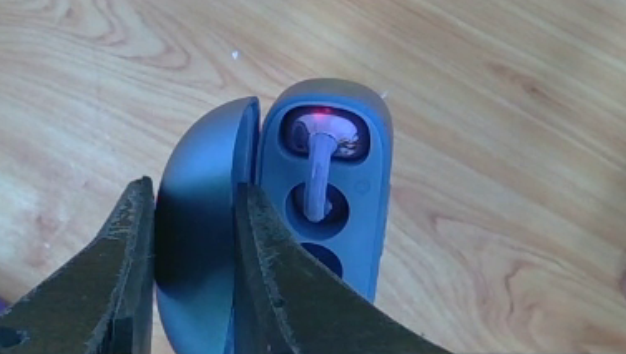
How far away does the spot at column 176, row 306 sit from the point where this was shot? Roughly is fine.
Around 14 cm.

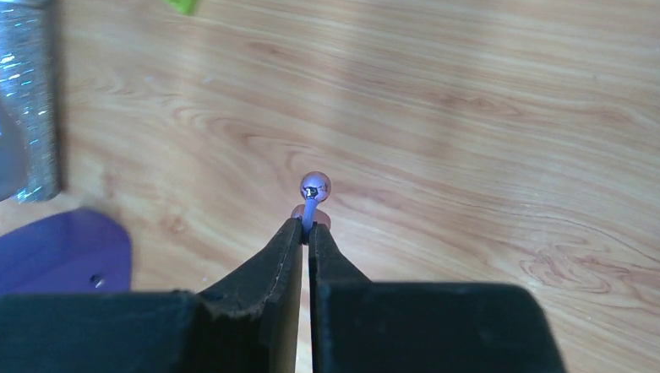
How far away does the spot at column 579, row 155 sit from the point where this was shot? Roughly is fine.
Around 20 cm.

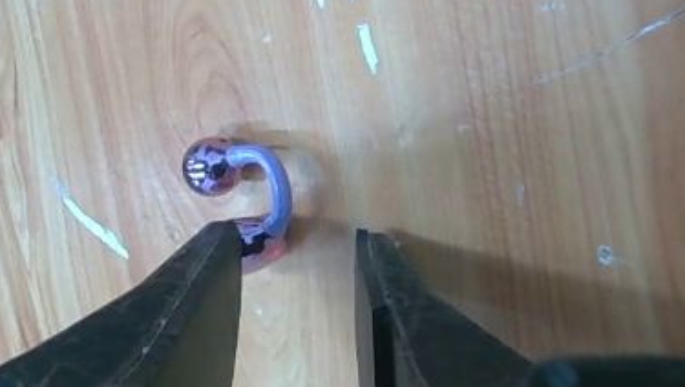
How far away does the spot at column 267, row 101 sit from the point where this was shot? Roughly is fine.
Around 16 cm.

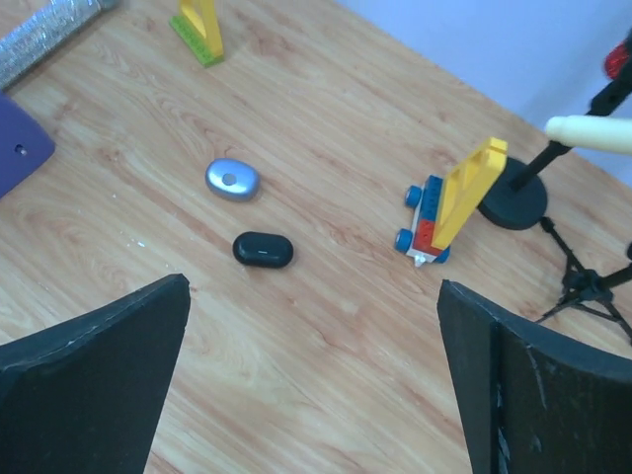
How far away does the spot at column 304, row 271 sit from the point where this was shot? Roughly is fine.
Around 49 cm.

